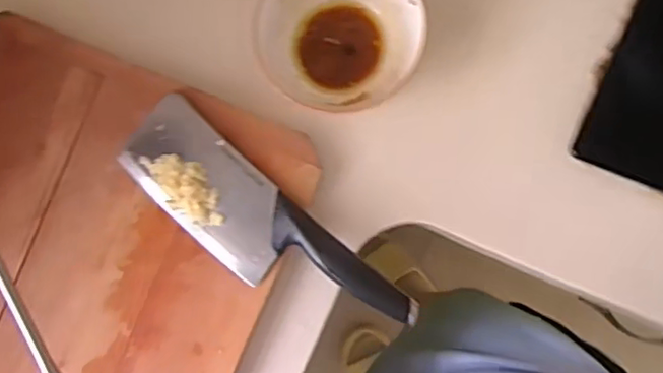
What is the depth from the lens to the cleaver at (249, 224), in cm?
51.9
